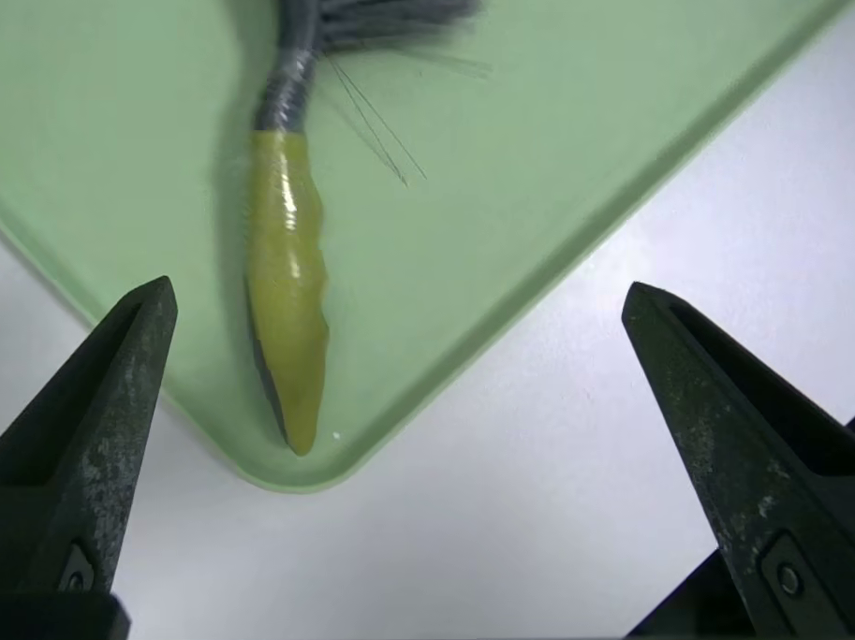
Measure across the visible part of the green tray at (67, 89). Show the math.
True size: about 16.0 cm
Edge pixels: (332, 71), (332, 483)
Apparent size = 483 - 71 = 412 px
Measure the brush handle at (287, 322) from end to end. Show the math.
True size: about 11.2 cm
Edge pixels: (281, 130), (292, 449)
Apparent size = sqrt((292 - 281)^2 + (449 - 130)^2) = 319 px
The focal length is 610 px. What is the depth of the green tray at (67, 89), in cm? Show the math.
Distance = focal length * true size / apparent size = 610 * 16.0 / 412 = 23.7 cm
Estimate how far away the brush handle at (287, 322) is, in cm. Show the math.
Distance = focal length * true size / apparent size = 610 * 11.2 / 319 = 21.4 cm
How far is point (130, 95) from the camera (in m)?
0.228
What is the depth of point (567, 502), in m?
0.254
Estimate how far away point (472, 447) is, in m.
0.249
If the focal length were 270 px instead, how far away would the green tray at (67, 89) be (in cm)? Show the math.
Distance = focal length * true size / apparent size = 270 * 16.0 / 412 = 10.5 cm
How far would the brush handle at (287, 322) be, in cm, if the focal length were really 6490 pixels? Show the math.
Distance = focal length * true size / apparent size = 6490 * 11.2 / 319 = 227.9 cm
